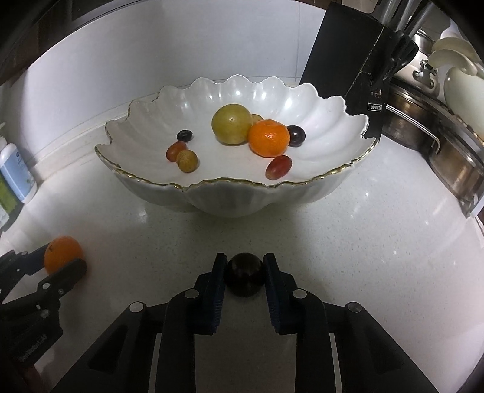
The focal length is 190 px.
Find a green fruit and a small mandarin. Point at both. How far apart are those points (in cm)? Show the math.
Green fruit: at (231, 123), depth ~ 18.8 cm
Small mandarin: at (269, 138), depth ~ 17.9 cm
Gap across the image ~ 4.4 cm
Depth gap = 18.8 - 17.9 = 0.9 cm
Total distance = sqrt(gap across the image**2 + depth gap**2) = sqrt(4.4**2 + 0.9**2) = 4.5 cm
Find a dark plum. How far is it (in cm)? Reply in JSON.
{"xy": [245, 275], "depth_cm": 10.3}
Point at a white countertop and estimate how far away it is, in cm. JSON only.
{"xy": [348, 241], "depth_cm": 13.9}
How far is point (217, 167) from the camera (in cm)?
19.2
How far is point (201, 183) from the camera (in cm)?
8.0
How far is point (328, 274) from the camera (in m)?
0.12
